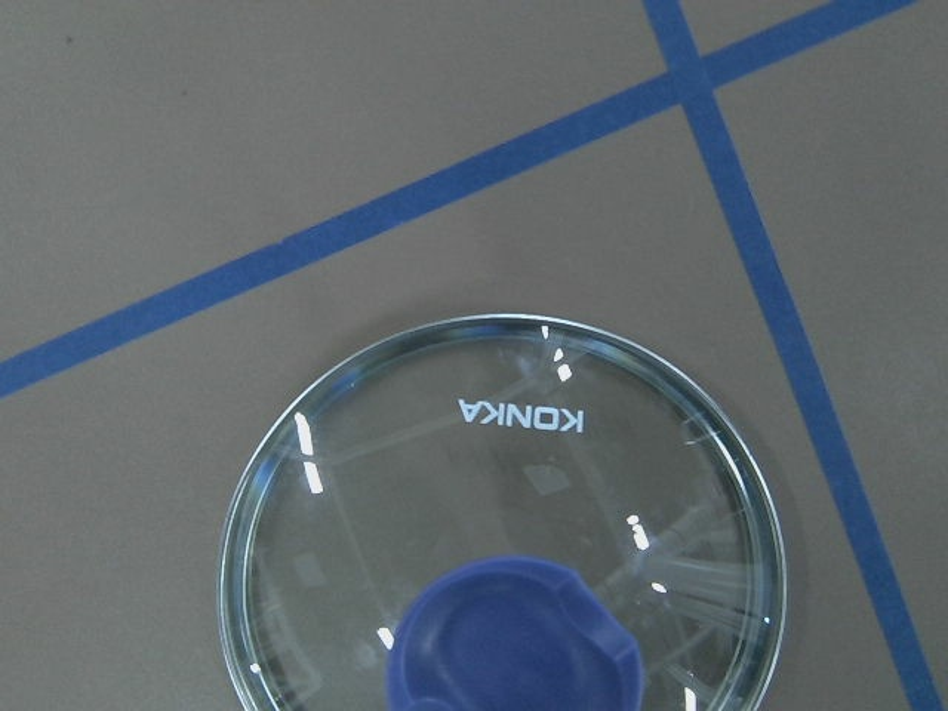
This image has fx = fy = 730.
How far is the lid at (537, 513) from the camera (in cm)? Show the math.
True span: about 17.3 cm
Endpoints: (230, 513), (773, 513)
Span in pixels = 773 - 230 = 543 px
Depth = focal length * true span / span in pixels = 730 * 17.3 / 543 = 23.3 cm
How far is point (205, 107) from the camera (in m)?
0.218
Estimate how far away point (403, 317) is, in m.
0.225
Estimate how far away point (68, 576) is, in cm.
23.1
